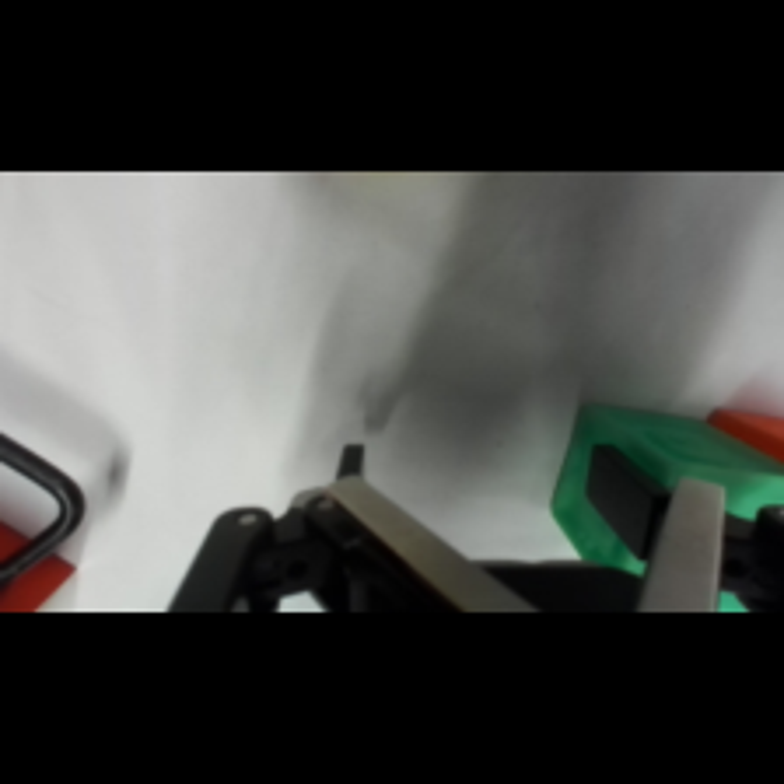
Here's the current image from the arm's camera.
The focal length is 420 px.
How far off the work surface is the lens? 0.166 m
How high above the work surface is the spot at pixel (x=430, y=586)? 0.104 m
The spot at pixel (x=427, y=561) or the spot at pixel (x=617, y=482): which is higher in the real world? the spot at pixel (x=427, y=561)
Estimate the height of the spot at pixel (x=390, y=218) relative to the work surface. 0.000 m
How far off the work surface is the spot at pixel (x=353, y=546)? 0.087 m
